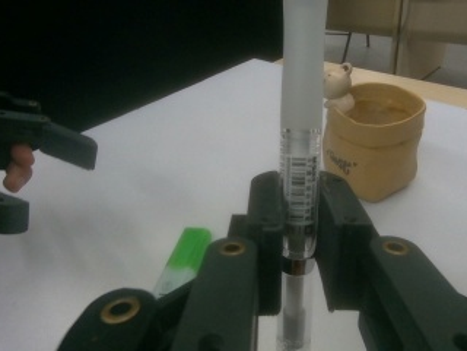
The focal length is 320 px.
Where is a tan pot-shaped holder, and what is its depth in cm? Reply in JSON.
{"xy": [372, 135], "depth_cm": 23.3}
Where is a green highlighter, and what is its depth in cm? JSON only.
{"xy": [183, 263], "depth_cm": 23.3}
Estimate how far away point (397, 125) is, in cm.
22.7
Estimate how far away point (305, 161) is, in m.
0.09
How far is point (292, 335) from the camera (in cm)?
9.5
